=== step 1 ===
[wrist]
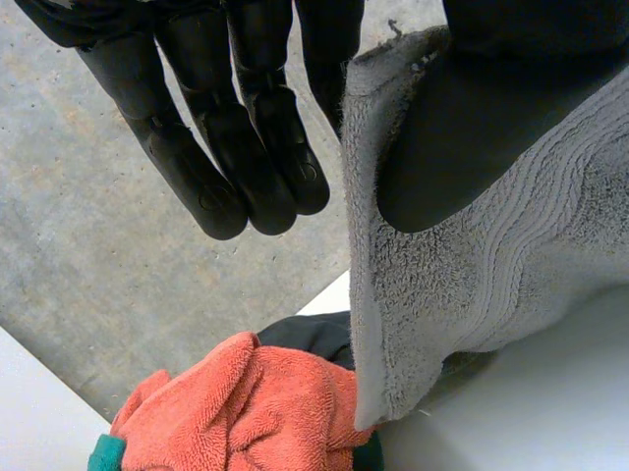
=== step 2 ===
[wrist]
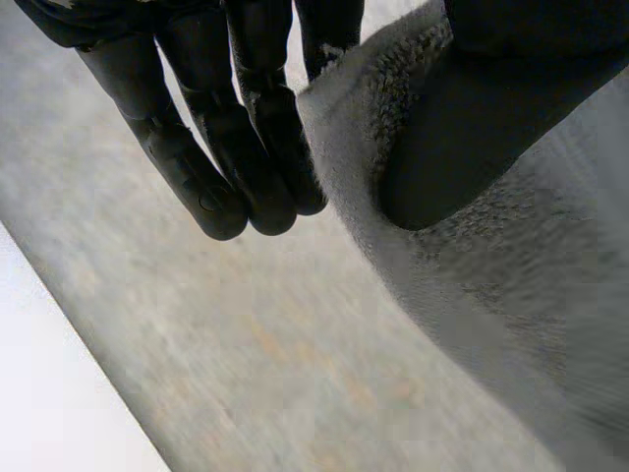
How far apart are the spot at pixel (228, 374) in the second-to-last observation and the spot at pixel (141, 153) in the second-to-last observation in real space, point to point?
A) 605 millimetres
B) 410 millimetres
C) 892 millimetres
B
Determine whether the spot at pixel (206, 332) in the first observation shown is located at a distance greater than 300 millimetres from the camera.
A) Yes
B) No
A
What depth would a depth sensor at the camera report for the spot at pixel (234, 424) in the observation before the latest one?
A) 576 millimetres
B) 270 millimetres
B
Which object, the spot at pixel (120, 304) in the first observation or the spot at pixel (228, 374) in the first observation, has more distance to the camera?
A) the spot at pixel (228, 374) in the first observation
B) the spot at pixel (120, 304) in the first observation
B
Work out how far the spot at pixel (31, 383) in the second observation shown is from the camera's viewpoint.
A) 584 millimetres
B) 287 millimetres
A
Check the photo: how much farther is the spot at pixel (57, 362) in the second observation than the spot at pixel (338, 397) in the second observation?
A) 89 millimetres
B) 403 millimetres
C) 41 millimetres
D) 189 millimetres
A
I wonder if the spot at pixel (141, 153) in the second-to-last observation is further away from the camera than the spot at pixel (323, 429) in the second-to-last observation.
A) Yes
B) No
A
